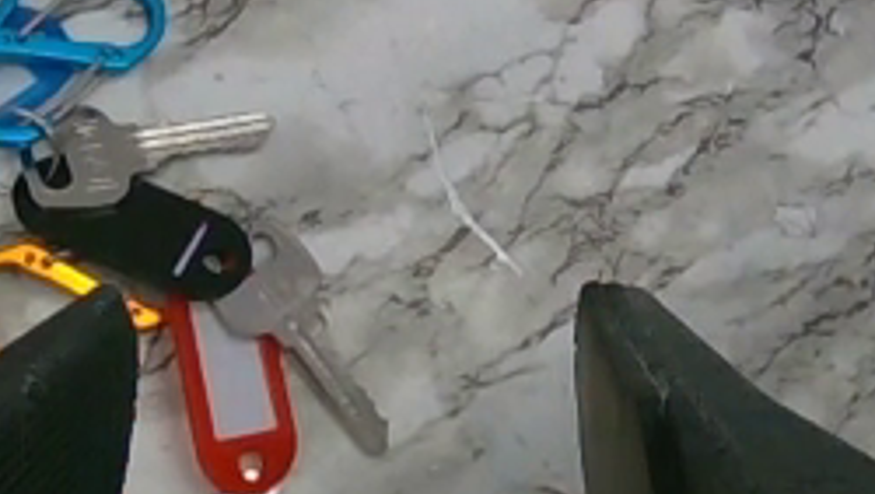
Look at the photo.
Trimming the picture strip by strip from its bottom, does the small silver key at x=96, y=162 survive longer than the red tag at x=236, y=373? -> yes
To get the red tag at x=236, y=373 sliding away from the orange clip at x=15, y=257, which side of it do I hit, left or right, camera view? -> left
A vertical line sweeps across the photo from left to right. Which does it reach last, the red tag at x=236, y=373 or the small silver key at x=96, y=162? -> the red tag
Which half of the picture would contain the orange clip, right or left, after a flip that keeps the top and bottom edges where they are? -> right
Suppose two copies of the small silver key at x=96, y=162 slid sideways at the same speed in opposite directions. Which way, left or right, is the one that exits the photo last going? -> right
